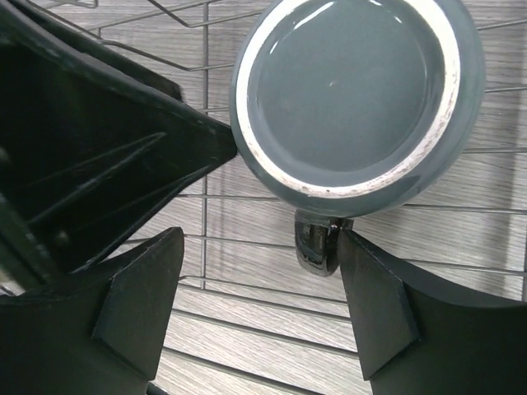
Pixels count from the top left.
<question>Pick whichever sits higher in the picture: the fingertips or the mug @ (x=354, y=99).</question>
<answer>In the picture, the mug @ (x=354, y=99) appears higher than the fingertips.</answer>
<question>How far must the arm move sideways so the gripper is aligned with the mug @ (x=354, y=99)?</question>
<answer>3 cm right, approximately.</answer>
